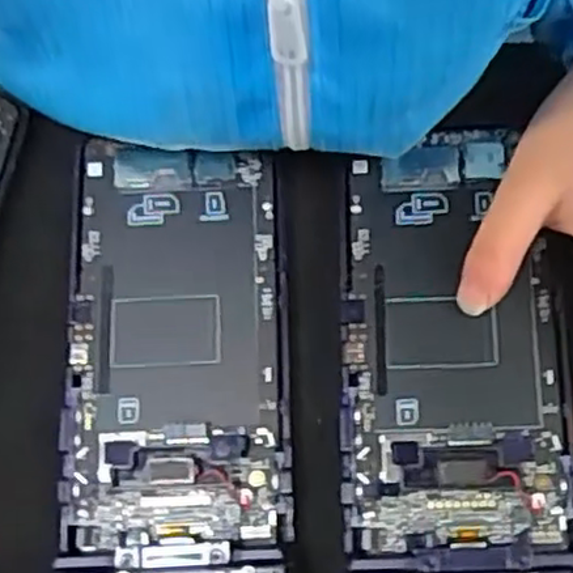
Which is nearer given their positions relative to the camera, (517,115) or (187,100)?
(187,100)

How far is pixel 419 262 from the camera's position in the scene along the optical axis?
0.308 meters

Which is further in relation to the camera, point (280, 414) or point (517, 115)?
point (517, 115)

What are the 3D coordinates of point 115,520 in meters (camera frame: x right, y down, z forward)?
(-0.059, 0.082, 0.292)

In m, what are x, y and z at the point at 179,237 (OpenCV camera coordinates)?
(-0.039, -0.017, 0.321)

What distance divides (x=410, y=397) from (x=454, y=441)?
22 mm

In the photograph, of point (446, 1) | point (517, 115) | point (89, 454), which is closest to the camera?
point (446, 1)

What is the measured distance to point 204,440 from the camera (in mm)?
294

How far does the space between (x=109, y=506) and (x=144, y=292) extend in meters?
0.078

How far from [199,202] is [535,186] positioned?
0.124m

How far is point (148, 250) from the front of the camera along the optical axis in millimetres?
320

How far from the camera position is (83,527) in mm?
292

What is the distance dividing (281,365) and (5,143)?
14.0 cm

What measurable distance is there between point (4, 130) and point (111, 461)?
5.43 inches

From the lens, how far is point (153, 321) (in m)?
0.312

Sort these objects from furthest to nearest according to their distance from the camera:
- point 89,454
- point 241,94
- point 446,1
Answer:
point 89,454 → point 241,94 → point 446,1

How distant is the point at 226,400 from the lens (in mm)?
299

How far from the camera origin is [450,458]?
10.95 inches

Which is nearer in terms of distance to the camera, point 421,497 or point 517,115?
point 421,497

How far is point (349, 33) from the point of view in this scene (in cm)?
24.6

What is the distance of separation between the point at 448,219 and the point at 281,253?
0.206 ft

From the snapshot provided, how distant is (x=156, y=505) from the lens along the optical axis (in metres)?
0.291

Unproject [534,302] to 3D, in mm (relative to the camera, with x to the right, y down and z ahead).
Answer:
(90, 6, 296)
